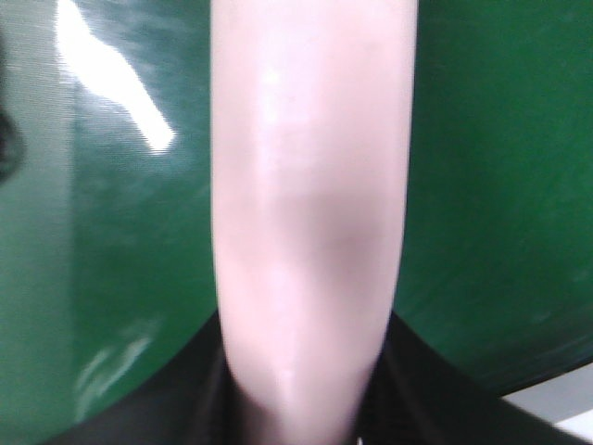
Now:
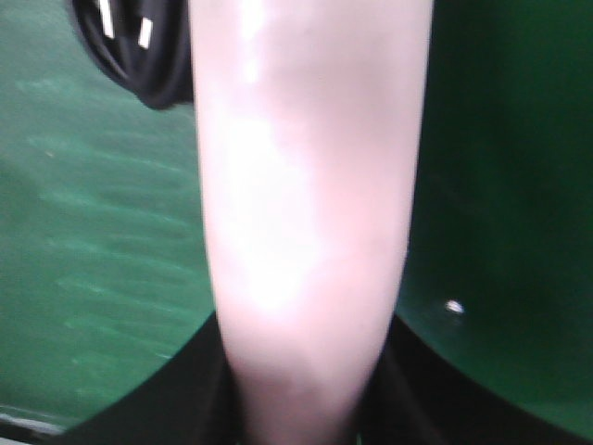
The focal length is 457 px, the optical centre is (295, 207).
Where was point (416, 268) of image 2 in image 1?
[109, 295]
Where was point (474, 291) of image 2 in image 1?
[147, 309]
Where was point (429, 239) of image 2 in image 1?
[114, 276]
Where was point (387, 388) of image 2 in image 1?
on the gripper
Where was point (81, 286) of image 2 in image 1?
out of view
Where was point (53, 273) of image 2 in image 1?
out of view
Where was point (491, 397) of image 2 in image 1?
on the gripper
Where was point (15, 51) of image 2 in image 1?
out of view
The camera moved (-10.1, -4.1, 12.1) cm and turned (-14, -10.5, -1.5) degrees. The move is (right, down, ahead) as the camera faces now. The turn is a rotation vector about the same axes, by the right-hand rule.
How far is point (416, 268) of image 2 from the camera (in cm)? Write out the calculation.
Same point in image 1: (109, 295)
Lens distortion: small
Corrected for the turn = (109, 295) rotated by (14, 10.5, 1.5) degrees = (202, 177)
Shift in x = 202 − 416 = -214 px
Pixels from centre = 202 − 295 = -93 px
Depth = (focal length × move right − pixels from centre × move ahead) ÷ shift = (457 × (-10.1) − (-93) × 12.1) ÷ (-214) = (-4615.7 − (-1125.3)) ÷ (-214) = -3490.4 ÷ (-214) = 16.3 cm
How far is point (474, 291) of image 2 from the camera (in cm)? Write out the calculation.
Same point in image 1: (147, 309)
Lens distortion: small
Corrected for the turn = (147, 309) rotated by (14, 10.5, 1.5) degrees = (237, 191)
Shift in x = 237 − 474 = -237 px
Pixels from centre = 237 − 295 = -58 px
Depth = (focal length × move right − pixels from centre × move ahead) ÷ shift = (457 × (-10.1) − (-58) × 12.1) ÷ (-237) = (-4615.7 − (-701.8)) ÷ (-237) = -3913.9 ÷ (-237) = 16.5 cm
